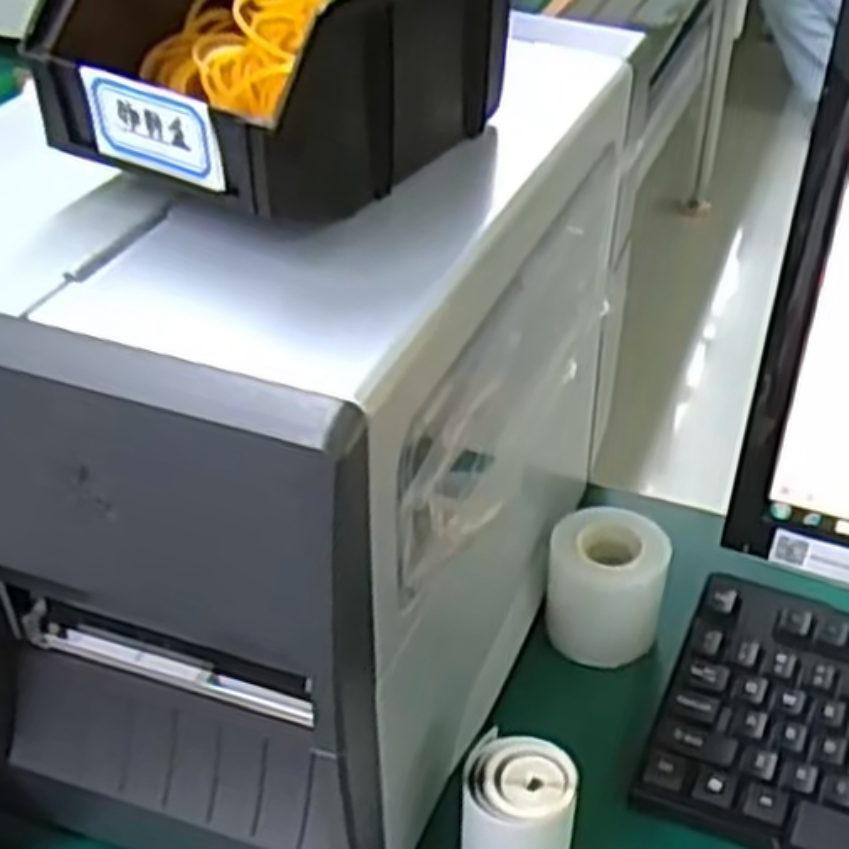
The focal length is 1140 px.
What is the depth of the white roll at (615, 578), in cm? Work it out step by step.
Endpoints: (607, 505), (607, 670)
Physical size ≈ 9.0 cm
Size in pixels = 670 - 505 = 165 px
Distance = focal length * physical size / size in pixels = 1140 * 9.0 / 165 = 62.2 cm
